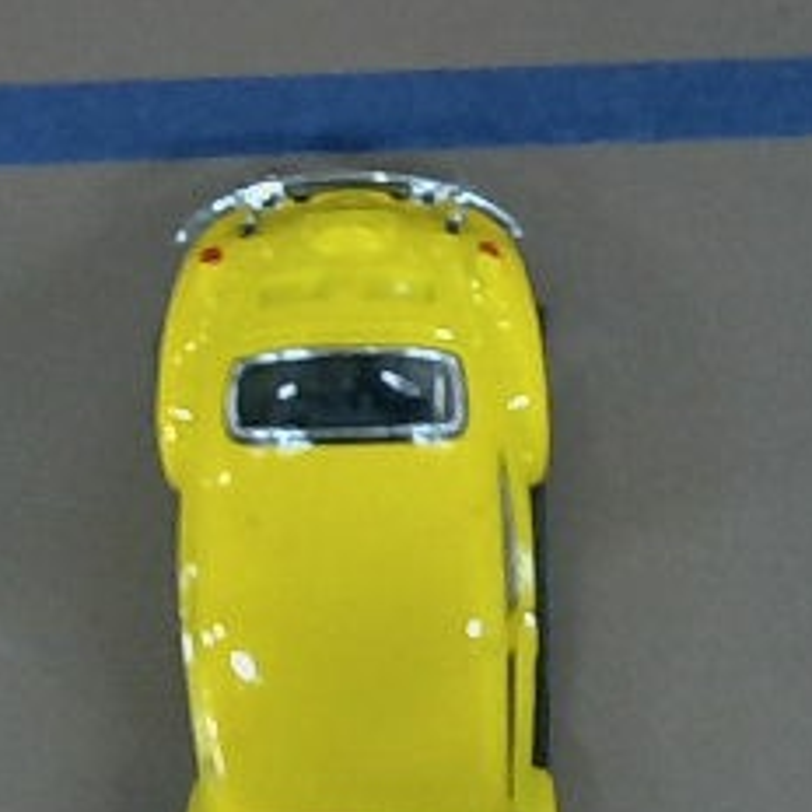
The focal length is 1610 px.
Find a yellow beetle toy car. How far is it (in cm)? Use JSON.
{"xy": [348, 355], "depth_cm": 18.0}
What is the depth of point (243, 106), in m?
0.205
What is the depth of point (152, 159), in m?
0.206
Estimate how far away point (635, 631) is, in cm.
21.7
